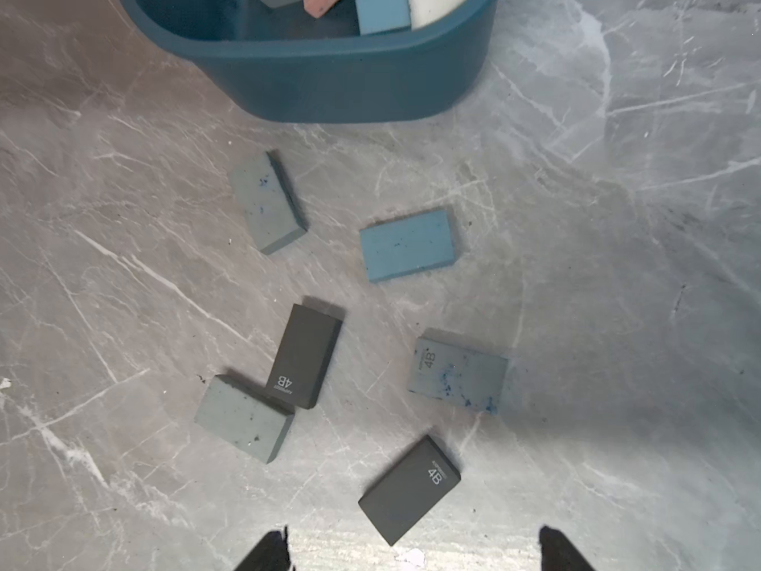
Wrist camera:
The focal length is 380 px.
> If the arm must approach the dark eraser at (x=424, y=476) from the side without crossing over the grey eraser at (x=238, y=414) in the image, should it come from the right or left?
Right.
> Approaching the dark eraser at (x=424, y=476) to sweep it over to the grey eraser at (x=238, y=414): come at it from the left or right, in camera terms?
Right.
